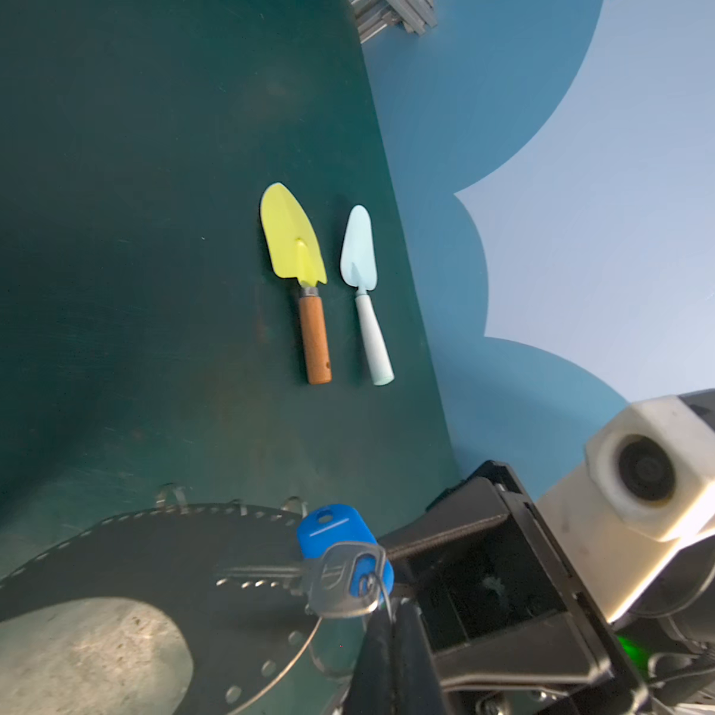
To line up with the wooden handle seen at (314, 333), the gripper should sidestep left.
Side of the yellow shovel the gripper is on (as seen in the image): right
